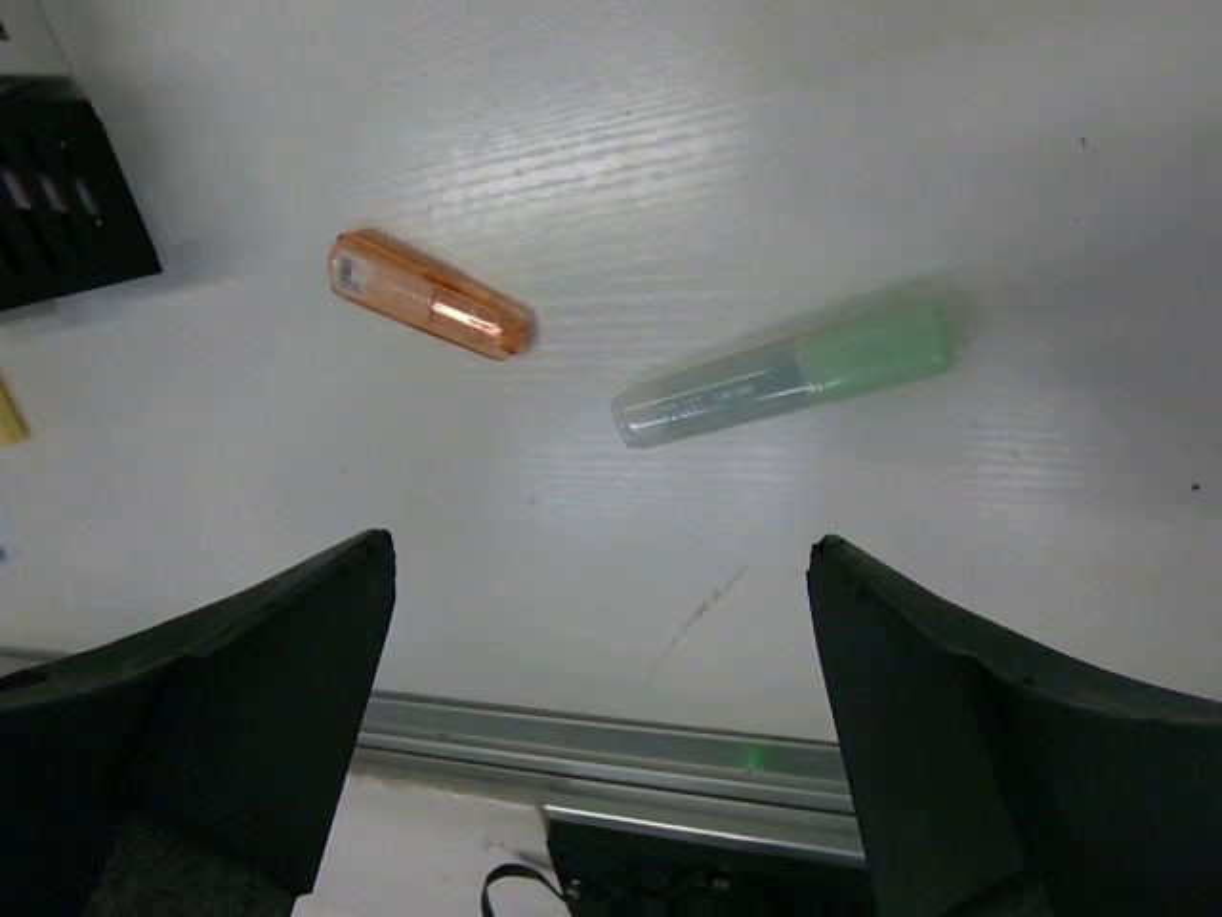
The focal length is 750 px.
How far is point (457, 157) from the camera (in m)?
0.272
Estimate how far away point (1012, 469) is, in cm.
24.9
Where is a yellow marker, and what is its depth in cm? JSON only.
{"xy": [14, 430], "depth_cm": 42.9}
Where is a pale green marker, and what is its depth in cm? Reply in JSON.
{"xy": [888, 348], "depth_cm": 23.1}
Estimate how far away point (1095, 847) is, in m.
0.060
